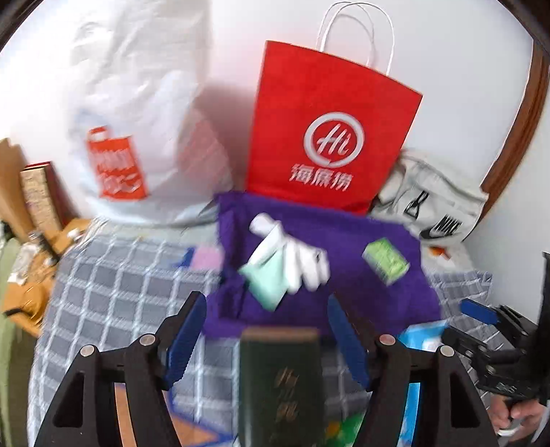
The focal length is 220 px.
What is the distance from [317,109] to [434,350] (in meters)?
0.35

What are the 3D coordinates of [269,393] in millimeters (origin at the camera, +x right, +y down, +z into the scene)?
(-3, 144, 149)

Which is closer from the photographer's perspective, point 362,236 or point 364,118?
point 364,118

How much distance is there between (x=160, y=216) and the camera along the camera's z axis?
286 mm

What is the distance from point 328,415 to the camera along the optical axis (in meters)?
0.18

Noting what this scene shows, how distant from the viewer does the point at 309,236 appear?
360 mm

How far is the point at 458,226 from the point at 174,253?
0.57m

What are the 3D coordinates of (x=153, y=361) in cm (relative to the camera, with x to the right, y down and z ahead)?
(-4.4, 4.9, 6.0)

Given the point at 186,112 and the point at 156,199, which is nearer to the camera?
the point at 186,112

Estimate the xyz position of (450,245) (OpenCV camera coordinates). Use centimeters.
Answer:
(43.9, 4.6, 42.7)

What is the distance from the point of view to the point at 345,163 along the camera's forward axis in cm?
31.5

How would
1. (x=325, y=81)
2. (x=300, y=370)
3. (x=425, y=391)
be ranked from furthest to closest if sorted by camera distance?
(x=325, y=81) > (x=300, y=370) > (x=425, y=391)

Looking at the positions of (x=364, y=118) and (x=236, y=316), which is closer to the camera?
(x=236, y=316)

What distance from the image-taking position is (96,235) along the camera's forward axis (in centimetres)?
26.8

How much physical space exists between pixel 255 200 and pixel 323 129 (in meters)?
0.15

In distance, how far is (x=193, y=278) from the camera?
27.4 cm

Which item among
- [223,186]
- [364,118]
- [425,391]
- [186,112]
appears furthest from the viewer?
[223,186]

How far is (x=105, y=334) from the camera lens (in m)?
0.19

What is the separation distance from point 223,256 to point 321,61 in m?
0.27

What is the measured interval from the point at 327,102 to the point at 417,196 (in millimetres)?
258

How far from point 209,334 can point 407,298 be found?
29.9 cm

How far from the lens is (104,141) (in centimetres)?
17.6

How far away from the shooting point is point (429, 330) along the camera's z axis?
218 mm
